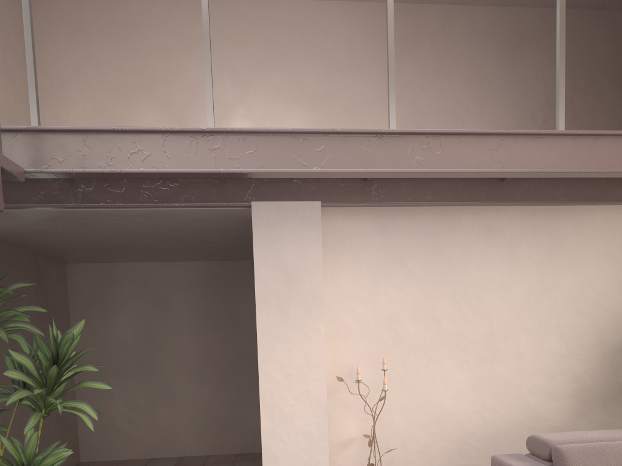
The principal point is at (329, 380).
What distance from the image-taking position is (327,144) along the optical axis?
104 inches

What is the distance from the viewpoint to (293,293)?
126 inches

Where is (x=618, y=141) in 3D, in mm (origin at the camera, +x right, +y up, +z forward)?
(1469, 1215, 2804)

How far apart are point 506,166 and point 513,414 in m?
1.59

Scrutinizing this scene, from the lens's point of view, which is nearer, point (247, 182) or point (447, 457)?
point (247, 182)

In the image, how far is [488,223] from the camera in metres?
3.49

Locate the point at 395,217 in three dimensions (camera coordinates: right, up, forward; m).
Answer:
(0.41, 1.01, 3.42)

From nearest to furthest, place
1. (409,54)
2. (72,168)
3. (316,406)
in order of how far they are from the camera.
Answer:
(72,168), (316,406), (409,54)

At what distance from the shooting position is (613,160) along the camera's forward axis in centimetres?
281

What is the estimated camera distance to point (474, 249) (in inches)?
137

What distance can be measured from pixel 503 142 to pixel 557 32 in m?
0.61

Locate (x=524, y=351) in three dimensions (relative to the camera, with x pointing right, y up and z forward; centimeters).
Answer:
(127, 18, 359)

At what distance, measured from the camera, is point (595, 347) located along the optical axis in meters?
3.64

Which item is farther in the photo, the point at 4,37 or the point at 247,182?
the point at 4,37

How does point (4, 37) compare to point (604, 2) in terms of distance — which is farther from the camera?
point (604, 2)

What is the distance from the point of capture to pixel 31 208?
3163mm

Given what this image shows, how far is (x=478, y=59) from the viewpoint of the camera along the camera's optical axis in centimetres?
519

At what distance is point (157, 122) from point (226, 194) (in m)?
2.23

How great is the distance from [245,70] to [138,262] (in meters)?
2.08

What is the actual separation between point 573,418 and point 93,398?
14.8 ft

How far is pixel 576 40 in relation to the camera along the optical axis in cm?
528

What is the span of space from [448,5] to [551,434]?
14.4ft

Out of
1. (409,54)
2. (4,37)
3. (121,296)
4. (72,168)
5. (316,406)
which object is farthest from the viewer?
(121,296)
